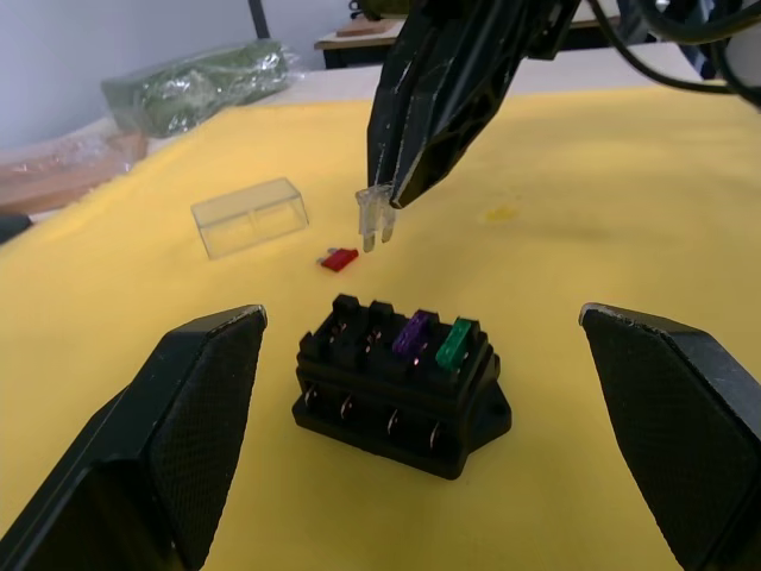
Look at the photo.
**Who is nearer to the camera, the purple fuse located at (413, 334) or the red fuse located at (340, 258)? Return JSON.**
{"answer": "purple fuse"}

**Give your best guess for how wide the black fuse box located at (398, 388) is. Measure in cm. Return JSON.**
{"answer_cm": 5.0}

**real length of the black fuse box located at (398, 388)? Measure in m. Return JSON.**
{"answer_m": 0.075}

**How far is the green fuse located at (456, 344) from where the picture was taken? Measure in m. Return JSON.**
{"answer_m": 0.149}

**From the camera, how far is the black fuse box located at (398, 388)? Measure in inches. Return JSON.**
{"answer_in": 5.8}

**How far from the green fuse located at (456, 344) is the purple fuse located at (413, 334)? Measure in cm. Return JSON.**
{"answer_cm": 1.5}

